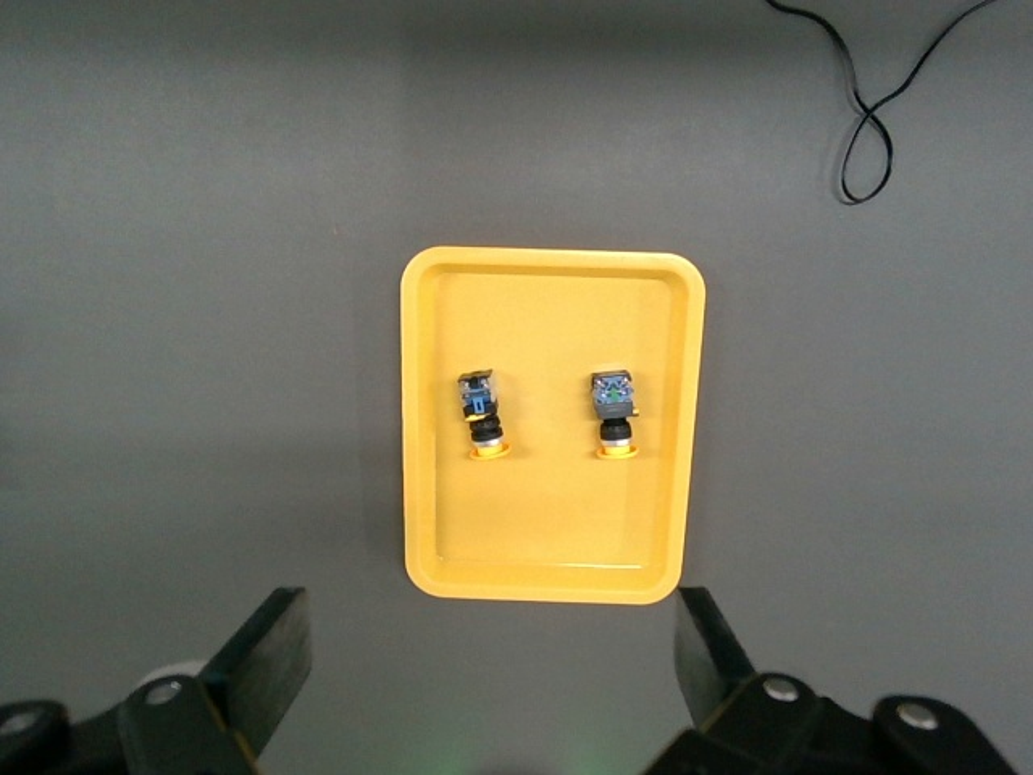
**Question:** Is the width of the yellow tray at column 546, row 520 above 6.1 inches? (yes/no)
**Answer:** Yes.

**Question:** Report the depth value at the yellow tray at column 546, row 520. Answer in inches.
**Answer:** 24.3 inches.

